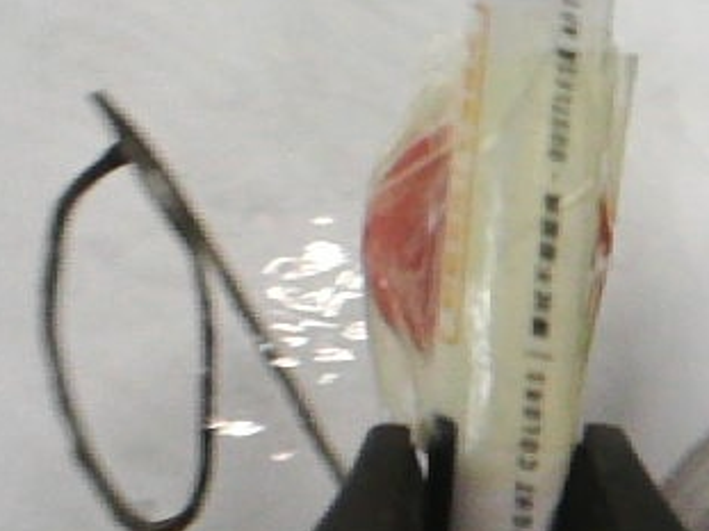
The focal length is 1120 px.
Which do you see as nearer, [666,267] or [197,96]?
[197,96]

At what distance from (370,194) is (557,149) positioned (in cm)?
3.1

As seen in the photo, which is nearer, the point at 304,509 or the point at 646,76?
the point at 304,509

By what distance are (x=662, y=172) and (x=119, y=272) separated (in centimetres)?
15.4

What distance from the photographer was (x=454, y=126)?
115mm

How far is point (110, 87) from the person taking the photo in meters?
0.195

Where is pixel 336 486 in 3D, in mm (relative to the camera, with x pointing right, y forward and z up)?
(-3, 202, -38)

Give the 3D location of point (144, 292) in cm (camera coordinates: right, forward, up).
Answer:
(-3.4, 18.9, -0.4)

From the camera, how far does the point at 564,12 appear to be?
10.8 centimetres

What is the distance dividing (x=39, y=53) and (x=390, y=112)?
7.2cm

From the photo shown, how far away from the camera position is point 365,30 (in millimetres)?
233

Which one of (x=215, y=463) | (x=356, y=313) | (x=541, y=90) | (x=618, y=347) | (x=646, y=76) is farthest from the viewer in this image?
(x=646, y=76)

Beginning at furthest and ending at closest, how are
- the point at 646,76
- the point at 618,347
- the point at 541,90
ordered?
the point at 646,76 > the point at 618,347 > the point at 541,90

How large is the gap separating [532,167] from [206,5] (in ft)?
0.389

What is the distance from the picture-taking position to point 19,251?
17.9 cm

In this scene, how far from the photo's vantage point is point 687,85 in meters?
0.303

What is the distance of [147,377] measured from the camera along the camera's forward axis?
0.610 ft

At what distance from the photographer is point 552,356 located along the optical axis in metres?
0.110

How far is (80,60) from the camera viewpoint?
0.193 meters

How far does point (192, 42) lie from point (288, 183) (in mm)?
31

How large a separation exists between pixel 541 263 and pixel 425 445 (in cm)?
2.1

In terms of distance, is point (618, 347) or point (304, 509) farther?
point (618, 347)

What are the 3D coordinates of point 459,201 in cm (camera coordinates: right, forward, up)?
(1.1, 11.3, 0.6)
